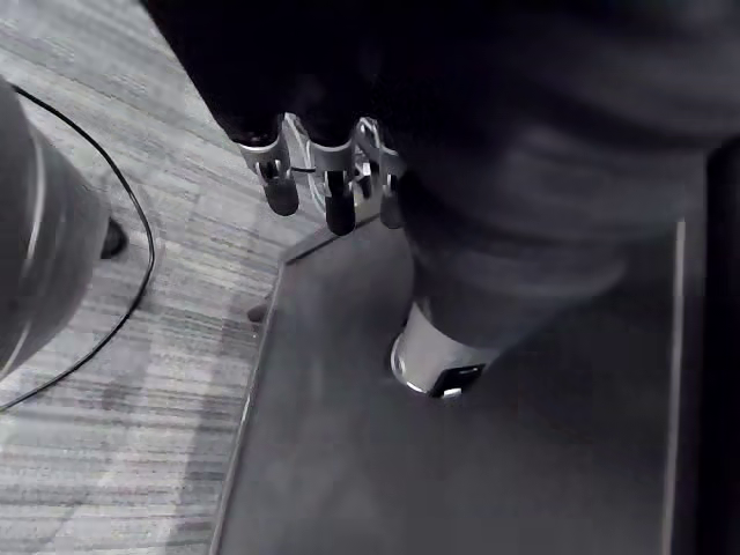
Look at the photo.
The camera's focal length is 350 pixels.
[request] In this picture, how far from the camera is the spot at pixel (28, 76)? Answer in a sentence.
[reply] From the lens, the spot at pixel (28, 76) is about 18.9 inches away.
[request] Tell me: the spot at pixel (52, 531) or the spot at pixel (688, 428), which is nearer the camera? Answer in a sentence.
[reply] Between the spot at pixel (688, 428) and the spot at pixel (52, 531), the nearer to the camera turns out to be the spot at pixel (688, 428).
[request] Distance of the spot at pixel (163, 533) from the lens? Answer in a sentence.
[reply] The spot at pixel (163, 533) has a depth from the camera of 19.9 inches.
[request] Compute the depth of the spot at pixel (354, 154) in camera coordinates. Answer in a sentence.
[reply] Looking through the camera, the spot at pixel (354, 154) is about 5.1 inches away.
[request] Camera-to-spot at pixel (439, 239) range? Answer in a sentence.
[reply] The distance between the lens and the spot at pixel (439, 239) is 2.8 inches.
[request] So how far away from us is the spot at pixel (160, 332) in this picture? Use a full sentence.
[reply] The distance between the camera and the spot at pixel (160, 332) comes out to 20.9 inches.
